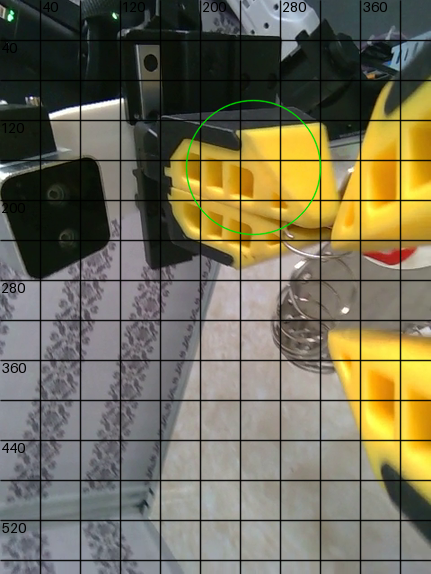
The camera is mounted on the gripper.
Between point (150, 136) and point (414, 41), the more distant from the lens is point (414, 41).
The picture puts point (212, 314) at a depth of 65.5 cm.
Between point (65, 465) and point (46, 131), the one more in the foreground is point (46, 131).
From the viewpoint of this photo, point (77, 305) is 62.2 cm away.
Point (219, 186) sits 12.8 cm from the camera.
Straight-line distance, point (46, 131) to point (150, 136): 3.8 cm.
